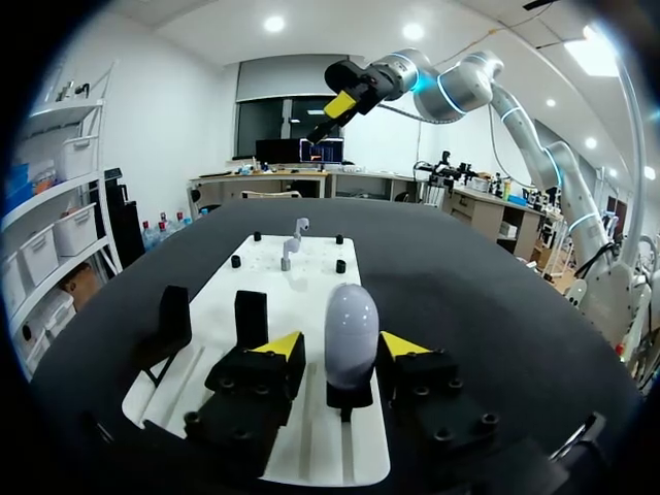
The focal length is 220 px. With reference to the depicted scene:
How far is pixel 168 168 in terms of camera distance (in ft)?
5.296

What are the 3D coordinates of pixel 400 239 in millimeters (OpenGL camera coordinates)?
(102, 20, -357)

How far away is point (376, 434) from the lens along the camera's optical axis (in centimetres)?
8.1

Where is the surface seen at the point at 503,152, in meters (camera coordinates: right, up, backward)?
(2.487, 1.517, -2.341)

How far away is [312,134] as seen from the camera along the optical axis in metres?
0.330

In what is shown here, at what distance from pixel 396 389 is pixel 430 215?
0.551 meters

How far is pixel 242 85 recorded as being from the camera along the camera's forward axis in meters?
2.207

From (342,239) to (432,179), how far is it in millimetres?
2136

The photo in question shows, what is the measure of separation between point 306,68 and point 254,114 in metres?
1.005

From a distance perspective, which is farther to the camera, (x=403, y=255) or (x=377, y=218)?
(x=377, y=218)

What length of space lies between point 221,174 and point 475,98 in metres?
2.537

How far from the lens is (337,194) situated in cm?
261.6

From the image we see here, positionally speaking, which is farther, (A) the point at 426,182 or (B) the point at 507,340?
(A) the point at 426,182

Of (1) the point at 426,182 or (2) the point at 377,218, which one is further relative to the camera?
(1) the point at 426,182

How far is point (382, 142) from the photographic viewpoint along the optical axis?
2.560m

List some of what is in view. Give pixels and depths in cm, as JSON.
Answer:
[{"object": "black stand", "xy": [350, 397], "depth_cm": 8.0}, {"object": "empty stand", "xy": [251, 315], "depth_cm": 12.0}, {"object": "earbud case", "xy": [351, 330], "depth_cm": 8.1}]

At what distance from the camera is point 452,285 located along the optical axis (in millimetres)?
230

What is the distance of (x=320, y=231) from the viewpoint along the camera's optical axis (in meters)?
0.370
